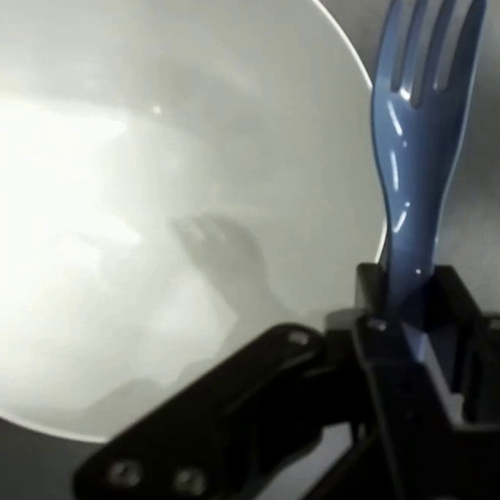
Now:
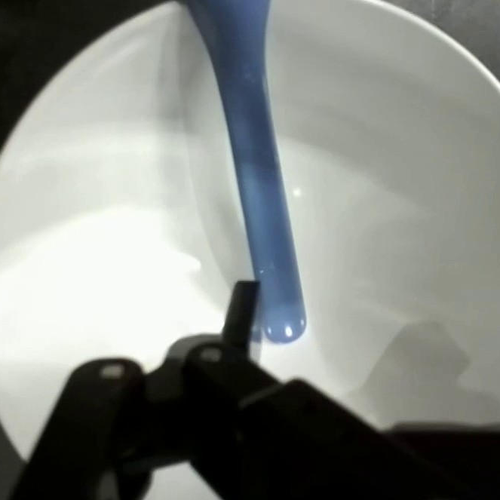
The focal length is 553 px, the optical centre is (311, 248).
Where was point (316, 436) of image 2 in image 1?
on the gripper
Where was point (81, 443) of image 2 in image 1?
on the gripper
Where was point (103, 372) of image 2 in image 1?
on the gripper
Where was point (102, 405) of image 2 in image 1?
on the gripper
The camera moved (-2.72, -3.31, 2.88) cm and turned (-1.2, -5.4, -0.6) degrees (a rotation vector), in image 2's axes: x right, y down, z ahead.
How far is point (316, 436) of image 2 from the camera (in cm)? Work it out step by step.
In image 1: it moves with the camera, so can't triangulate
Depth ≈ 8.5 cm
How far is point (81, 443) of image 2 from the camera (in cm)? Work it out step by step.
In image 1: it moves with the camera, so can't triangulate
Depth ≈ 8.9 cm
